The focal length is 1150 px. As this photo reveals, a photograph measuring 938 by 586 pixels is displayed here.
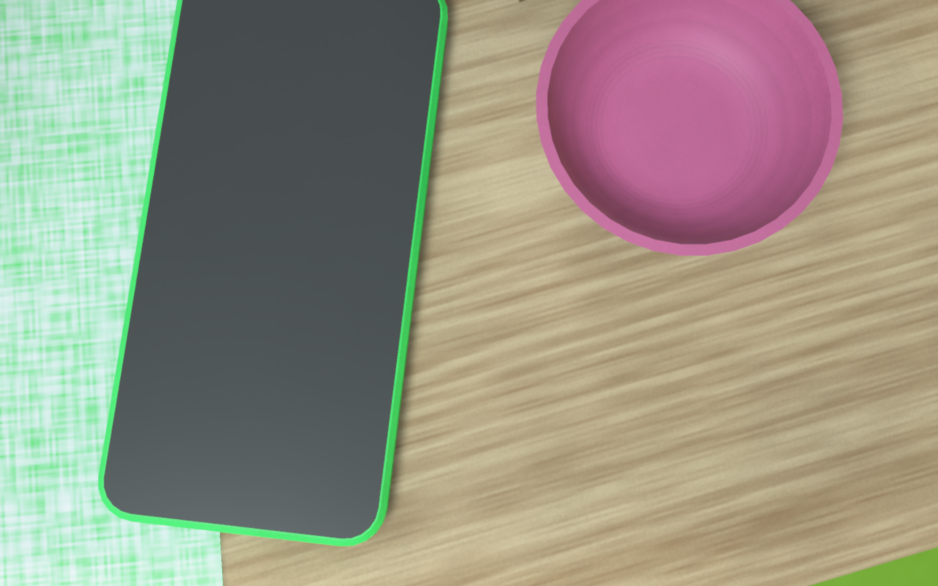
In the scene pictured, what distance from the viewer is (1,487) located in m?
0.309

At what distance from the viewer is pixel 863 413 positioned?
12.35 inches

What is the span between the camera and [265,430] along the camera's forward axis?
304 mm

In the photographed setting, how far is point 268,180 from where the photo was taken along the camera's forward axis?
0.315 meters

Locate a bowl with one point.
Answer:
(689, 119)

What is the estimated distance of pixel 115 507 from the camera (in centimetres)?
30.0

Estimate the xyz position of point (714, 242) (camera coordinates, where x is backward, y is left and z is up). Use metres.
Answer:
(-0.298, -0.064, 0.013)

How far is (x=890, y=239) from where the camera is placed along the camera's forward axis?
1.055 ft

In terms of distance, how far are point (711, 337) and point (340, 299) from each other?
0.102 m

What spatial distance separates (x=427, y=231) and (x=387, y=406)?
5.1 centimetres

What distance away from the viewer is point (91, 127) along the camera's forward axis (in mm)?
326

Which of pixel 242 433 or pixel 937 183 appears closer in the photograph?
pixel 242 433

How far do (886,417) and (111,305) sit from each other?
0.214 meters

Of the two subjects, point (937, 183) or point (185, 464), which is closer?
point (185, 464)

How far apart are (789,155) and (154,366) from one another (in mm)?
180

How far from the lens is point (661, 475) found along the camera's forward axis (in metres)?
0.311

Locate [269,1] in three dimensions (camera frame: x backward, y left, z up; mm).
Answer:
(-323, 56, 82)
